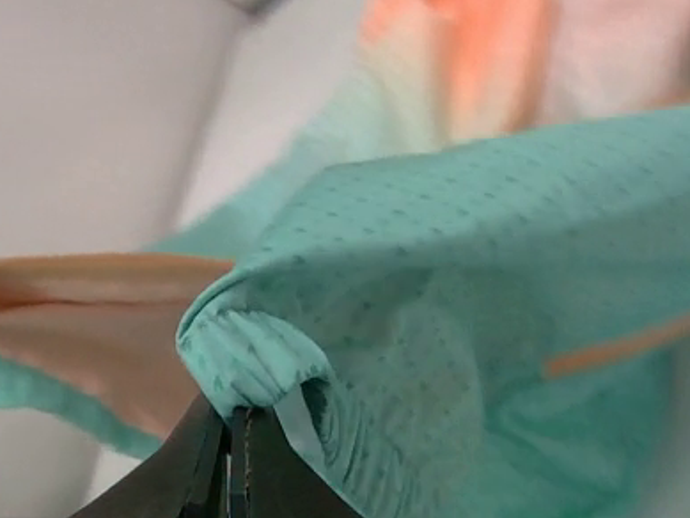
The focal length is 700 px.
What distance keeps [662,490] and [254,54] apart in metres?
0.793

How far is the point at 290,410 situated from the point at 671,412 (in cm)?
21.8

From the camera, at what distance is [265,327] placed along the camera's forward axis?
5.10 inches

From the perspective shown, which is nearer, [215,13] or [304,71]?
[304,71]

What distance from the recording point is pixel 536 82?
35.3 centimetres

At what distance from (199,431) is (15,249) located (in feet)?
2.463

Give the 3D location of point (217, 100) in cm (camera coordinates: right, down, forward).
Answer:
(-16.8, -20.7, 92.3)

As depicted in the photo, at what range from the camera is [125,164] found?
850 mm

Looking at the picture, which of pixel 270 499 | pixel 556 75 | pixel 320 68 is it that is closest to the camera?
pixel 270 499

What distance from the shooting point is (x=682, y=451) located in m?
0.280

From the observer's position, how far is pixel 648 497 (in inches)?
10.94

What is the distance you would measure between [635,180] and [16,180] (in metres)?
0.738

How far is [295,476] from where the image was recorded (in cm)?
9.3

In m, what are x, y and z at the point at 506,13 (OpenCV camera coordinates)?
(0.083, -0.127, 0.387)

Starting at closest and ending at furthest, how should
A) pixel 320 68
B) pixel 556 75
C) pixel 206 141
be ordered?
pixel 556 75 < pixel 320 68 < pixel 206 141

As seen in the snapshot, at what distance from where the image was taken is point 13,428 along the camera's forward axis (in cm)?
75.5

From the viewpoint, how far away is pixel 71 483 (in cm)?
78.8

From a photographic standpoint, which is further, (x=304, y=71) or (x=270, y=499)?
(x=304, y=71)

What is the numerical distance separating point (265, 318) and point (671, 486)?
214mm

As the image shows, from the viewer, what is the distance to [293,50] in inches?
32.93

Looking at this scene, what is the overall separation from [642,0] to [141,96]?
2.194 feet

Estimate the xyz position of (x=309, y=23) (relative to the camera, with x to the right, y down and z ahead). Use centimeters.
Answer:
(-4.3, -27.0, 83.0)

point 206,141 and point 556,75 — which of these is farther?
point 206,141
